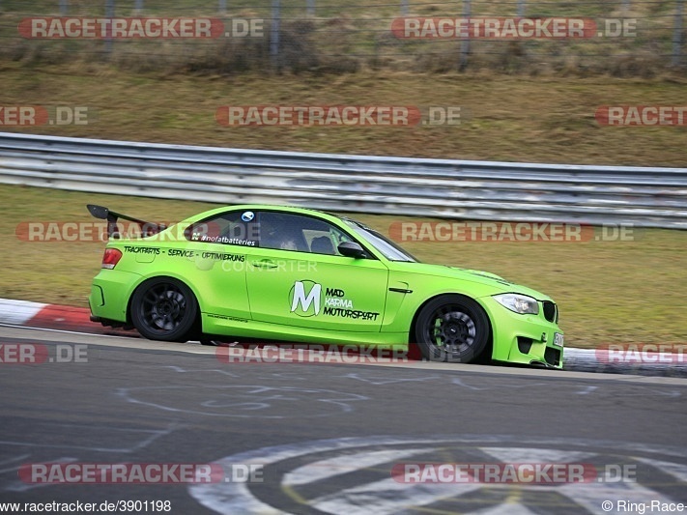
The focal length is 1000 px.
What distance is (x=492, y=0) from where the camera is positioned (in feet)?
73.8

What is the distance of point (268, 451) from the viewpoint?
5319 millimetres

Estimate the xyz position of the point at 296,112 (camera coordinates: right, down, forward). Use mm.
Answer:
(-982, -3006, 20825)

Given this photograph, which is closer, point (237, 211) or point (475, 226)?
point (237, 211)

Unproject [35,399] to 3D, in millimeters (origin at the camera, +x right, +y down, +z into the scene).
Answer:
(-1972, 909, 6419)

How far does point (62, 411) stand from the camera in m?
6.10

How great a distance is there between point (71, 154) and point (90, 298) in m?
8.90

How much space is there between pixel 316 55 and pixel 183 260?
14292 millimetres

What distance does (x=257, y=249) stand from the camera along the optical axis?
9279mm

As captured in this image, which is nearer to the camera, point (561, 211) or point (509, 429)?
point (509, 429)

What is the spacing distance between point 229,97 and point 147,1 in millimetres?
4675

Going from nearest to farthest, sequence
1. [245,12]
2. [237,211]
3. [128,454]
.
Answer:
1. [128,454]
2. [237,211]
3. [245,12]

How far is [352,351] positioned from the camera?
928 centimetres

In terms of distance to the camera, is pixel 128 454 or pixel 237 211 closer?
pixel 128 454

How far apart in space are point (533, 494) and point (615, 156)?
14.0 m

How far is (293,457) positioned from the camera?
5.21 meters

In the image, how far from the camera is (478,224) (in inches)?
628

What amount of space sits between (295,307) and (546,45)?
597 inches

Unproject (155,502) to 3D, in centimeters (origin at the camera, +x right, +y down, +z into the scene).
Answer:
(-83, 109, 444)

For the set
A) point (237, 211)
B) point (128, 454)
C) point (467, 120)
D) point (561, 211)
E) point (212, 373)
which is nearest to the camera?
point (128, 454)

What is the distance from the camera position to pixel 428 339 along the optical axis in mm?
8753

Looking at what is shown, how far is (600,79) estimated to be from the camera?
21.3m

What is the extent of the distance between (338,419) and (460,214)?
10.1m
